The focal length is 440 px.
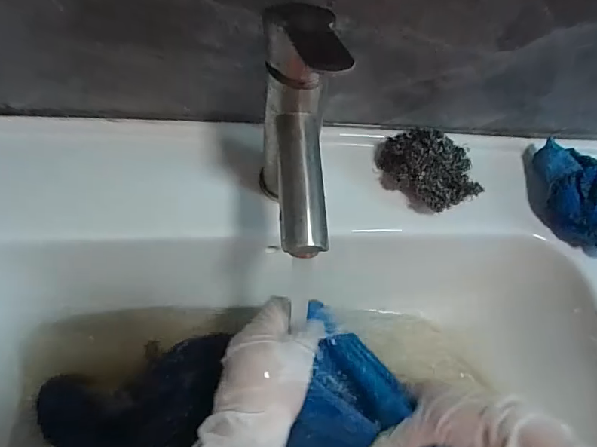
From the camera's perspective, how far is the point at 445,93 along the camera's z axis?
16.71 inches

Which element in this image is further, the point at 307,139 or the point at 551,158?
the point at 551,158

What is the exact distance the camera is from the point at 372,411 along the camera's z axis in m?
0.37

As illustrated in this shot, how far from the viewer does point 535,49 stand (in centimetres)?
38.4

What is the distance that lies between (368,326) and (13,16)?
40.9 centimetres

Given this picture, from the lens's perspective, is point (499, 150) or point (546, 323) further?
point (499, 150)

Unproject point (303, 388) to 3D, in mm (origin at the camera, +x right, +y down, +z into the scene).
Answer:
(6, 118, 309)

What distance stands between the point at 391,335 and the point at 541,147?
0.875 ft

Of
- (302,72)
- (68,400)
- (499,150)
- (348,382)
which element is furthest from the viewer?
(499,150)

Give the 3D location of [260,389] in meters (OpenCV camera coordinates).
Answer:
(-0.023, 0.112, 0.294)

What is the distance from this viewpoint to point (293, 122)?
1.026 feet

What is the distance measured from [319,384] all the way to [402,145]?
22.5cm

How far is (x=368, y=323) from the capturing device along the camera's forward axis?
1.609ft

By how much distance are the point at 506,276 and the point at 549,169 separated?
117mm

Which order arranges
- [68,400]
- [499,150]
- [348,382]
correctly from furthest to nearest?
1. [499,150]
2. [68,400]
3. [348,382]

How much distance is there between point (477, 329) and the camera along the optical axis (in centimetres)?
45.3

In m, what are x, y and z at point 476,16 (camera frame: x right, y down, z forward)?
(0.148, -0.168, 0.355)

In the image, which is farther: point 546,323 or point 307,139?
point 546,323

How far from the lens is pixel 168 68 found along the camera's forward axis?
394mm

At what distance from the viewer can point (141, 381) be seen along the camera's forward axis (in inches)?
16.86

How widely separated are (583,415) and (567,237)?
173 mm

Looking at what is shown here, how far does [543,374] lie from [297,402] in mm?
273

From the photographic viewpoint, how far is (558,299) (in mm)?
405
